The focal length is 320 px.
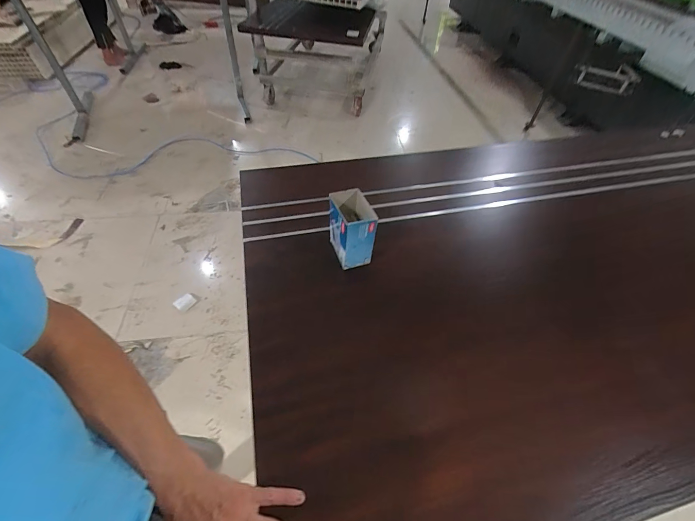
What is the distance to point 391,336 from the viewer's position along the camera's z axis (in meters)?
0.539

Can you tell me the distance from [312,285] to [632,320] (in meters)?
0.599

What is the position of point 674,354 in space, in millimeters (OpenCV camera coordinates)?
(564, 163, 545)

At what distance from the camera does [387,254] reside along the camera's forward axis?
664mm

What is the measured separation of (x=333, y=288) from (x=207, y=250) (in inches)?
54.38

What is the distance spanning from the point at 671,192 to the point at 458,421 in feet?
3.191

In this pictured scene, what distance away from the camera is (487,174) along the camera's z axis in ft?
2.930

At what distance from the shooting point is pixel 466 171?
0.891m

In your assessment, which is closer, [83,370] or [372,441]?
[83,370]

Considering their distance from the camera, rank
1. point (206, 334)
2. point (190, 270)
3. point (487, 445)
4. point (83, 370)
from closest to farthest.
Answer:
point (83, 370), point (487, 445), point (206, 334), point (190, 270)

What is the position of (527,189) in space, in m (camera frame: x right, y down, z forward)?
(0.469, -0.184, 0.823)

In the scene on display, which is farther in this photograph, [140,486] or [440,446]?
[440,446]

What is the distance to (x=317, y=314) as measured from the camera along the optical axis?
558 mm

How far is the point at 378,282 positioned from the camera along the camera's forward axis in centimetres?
61.8

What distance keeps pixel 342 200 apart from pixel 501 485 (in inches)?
19.34

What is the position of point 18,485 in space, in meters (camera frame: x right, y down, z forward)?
(-0.224, 0.154, 0.215)

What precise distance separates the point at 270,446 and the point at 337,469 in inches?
3.66

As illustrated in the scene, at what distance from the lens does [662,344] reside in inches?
21.97

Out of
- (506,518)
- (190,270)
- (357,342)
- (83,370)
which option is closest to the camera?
(83,370)

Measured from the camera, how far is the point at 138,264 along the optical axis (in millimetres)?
1724

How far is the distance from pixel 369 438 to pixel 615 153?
1.123m

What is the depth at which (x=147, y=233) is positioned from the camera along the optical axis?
74.50 inches

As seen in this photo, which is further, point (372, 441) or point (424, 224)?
point (424, 224)
